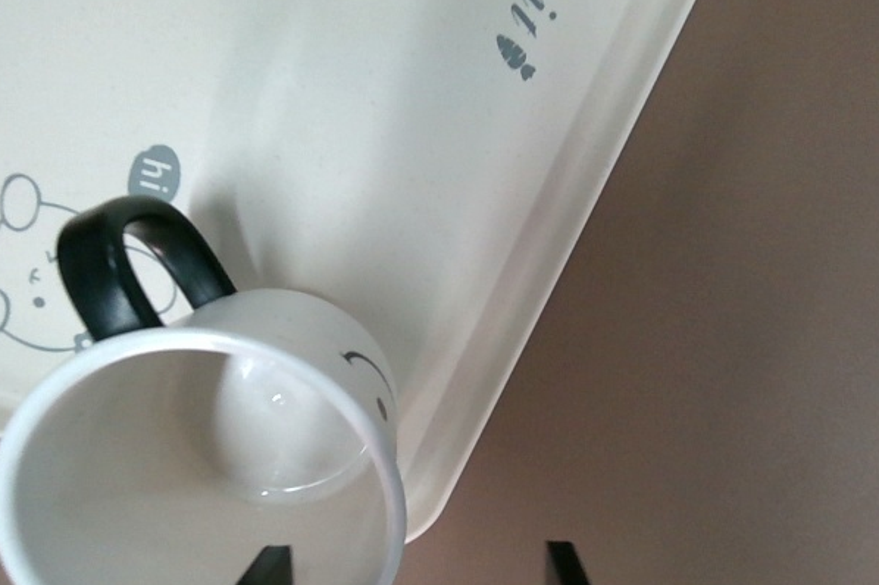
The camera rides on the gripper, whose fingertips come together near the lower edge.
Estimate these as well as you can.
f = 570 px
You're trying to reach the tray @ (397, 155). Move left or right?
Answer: left
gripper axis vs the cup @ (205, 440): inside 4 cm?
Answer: no
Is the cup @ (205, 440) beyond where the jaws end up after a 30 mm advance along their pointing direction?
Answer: yes
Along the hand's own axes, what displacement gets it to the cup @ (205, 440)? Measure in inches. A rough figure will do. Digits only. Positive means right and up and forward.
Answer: (-3, 1, 2)
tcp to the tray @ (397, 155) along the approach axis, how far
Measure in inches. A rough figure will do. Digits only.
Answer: 2
